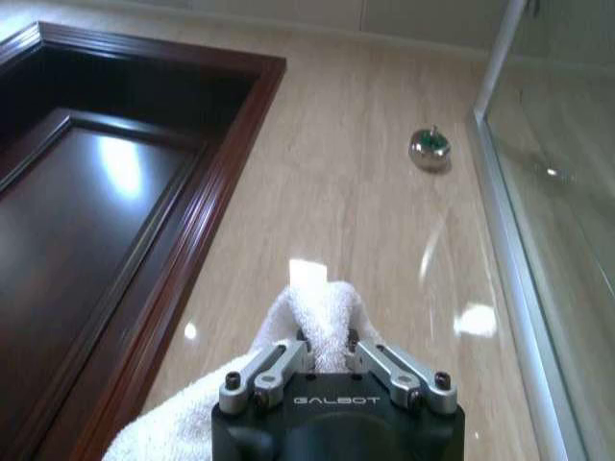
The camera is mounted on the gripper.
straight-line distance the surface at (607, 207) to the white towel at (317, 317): 43.2 centimetres
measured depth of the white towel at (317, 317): 19.4 centimetres
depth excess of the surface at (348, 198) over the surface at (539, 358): 21.2 centimetres
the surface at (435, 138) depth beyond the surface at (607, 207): 30.2 centimetres
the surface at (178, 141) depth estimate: 89.1 centimetres
